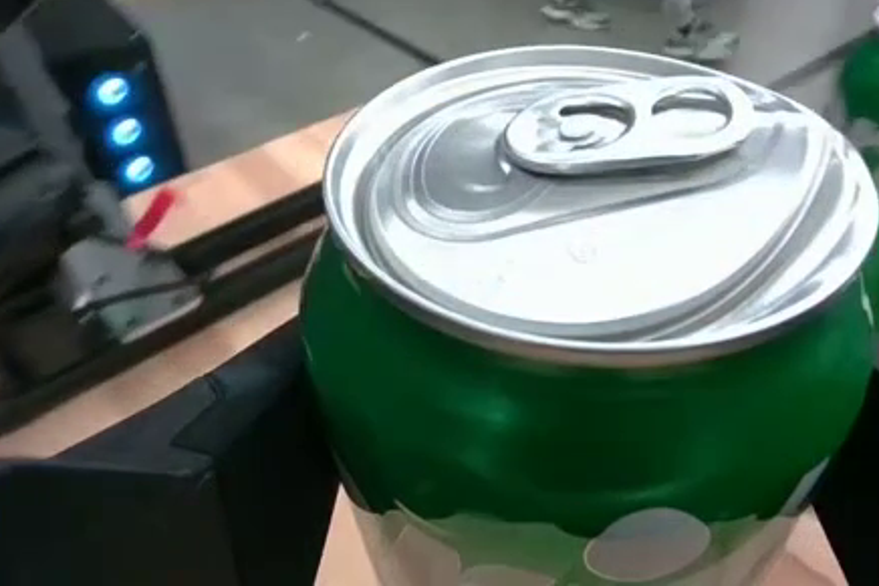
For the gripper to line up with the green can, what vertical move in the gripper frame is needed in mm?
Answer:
up: 27
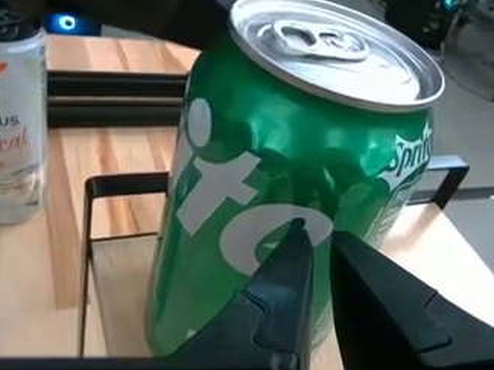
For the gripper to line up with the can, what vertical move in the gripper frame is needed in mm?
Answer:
up: 15
